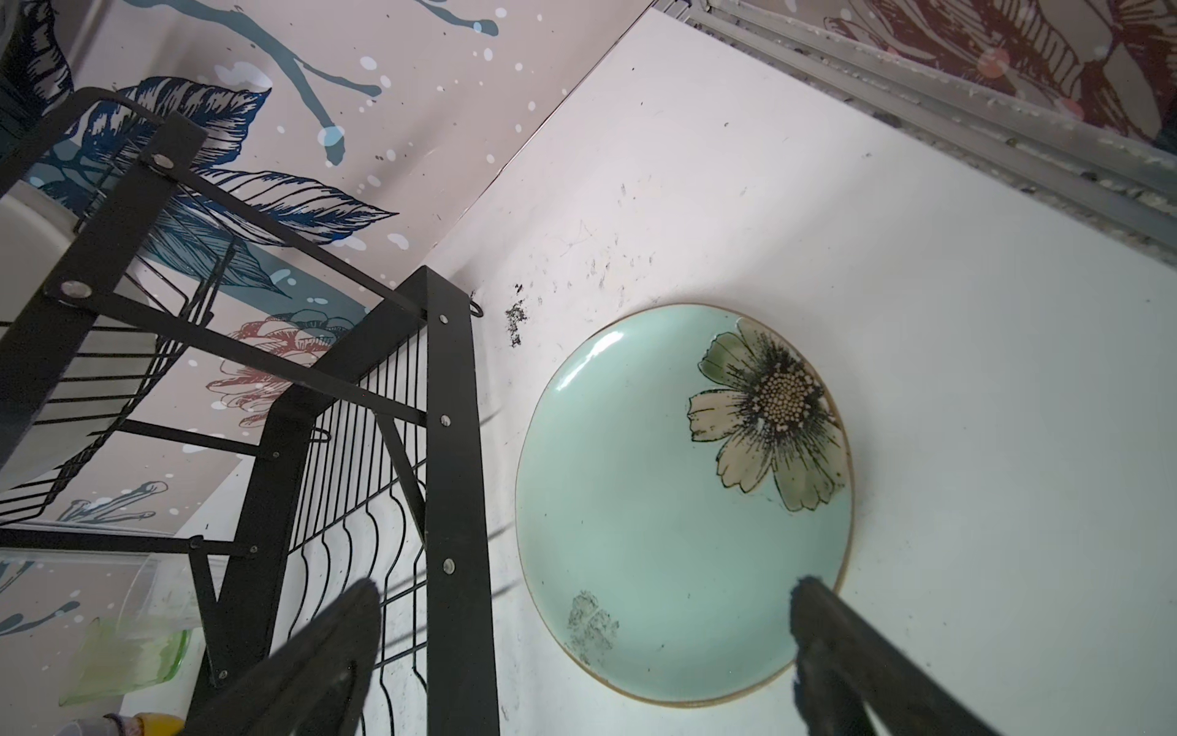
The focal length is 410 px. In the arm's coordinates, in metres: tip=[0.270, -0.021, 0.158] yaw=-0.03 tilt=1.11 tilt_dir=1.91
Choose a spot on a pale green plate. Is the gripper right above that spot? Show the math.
Pale green plate: pixel (669, 509)
Spot straight below the gripper: (754, 605)
Offset right in the picture ≈ -0.038 m
Offset up in the picture ≈ 0.045 m
Picture right, in the arm's axes = (cos(yaw), sin(yaw)) = (cos(-0.03), sin(-0.03)) = (1.000, -0.030)
Picture up, in the arm's axes = (-sin(yaw), cos(yaw)) = (0.030, 1.000)
Move = offset right × picture right + offset up × picture up = -0.038 × (1.000, -0.030) + 0.045 × (0.030, 1.000) = (-0.037, 0.046) m
Goal = tip + move = (0.270, -0.021) + (-0.037, 0.046) = (0.233, 0.025) m
Distance to move = √((-0.037)² + 0.046²) = 0.059 m
Lined up (within 0.02 m)? 0.059 ≥ 0.02, so no
